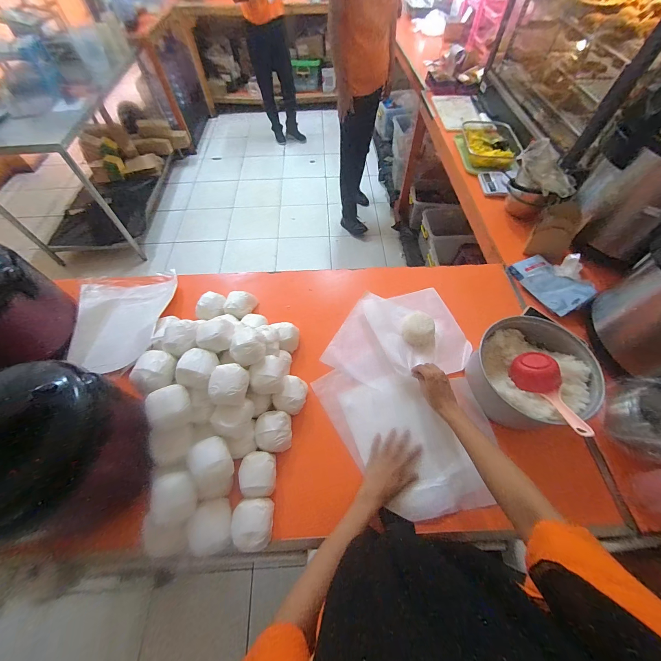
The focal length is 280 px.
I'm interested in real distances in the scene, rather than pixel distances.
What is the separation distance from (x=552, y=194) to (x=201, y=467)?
1215 millimetres

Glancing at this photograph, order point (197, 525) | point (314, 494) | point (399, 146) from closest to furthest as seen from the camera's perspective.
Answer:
1. point (197, 525)
2. point (314, 494)
3. point (399, 146)

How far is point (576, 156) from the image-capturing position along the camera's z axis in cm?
99.2

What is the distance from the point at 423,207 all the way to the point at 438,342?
1510 millimetres

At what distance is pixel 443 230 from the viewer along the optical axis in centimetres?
207.4

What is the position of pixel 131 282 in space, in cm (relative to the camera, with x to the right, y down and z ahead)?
(-59.7, -14.5, 85.2)

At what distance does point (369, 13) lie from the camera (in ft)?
4.868

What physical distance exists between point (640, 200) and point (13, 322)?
160.8 centimetres

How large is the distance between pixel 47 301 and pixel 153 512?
0.567 meters

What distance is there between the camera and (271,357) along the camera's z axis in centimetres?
60.3

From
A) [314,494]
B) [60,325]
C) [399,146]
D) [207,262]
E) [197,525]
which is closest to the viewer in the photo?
[197,525]

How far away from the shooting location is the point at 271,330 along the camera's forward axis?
1.969ft

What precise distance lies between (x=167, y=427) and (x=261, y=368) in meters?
0.197

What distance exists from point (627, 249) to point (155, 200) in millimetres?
2832

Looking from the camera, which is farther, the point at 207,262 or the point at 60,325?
the point at 207,262

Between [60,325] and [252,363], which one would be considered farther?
[60,325]

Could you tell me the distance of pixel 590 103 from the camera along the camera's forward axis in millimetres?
1151

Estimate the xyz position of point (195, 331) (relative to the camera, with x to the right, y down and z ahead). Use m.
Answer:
(-0.299, 0.001, 0.630)

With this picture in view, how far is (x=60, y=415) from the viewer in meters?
0.423

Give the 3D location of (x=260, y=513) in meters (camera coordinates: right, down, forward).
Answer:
(-0.127, 0.332, 0.516)

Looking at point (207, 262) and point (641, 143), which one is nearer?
point (641, 143)

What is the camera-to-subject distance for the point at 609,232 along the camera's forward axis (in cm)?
89.6

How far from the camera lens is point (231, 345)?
24.61 inches
